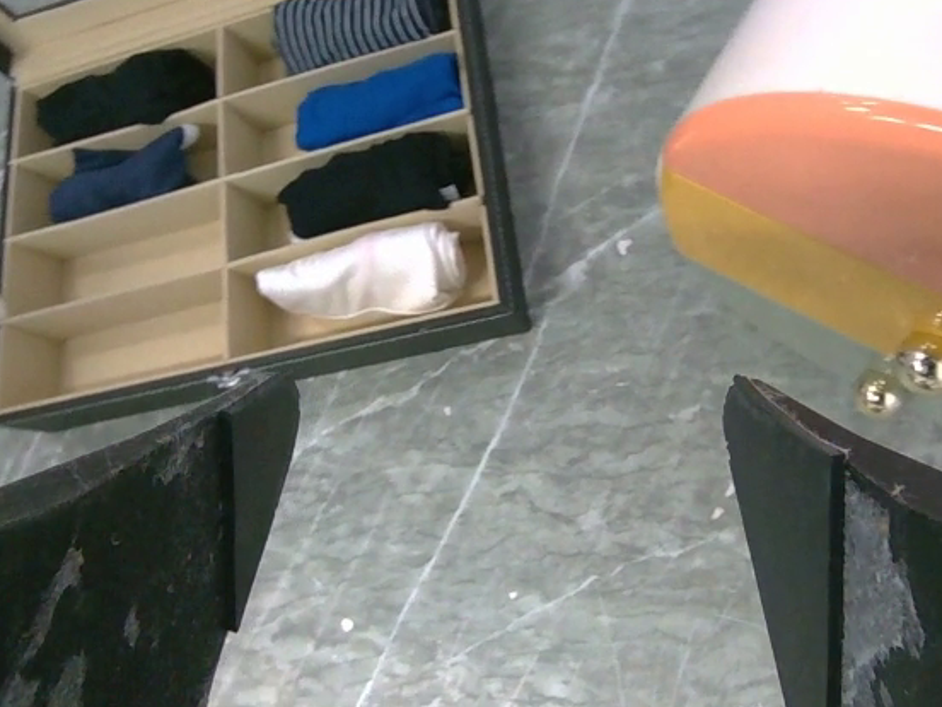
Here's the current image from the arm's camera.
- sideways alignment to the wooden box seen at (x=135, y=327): Left by 26.6 centimetres.
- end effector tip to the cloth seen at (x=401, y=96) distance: 32.9 centimetres.
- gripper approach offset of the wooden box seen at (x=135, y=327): 22.1 centimetres.
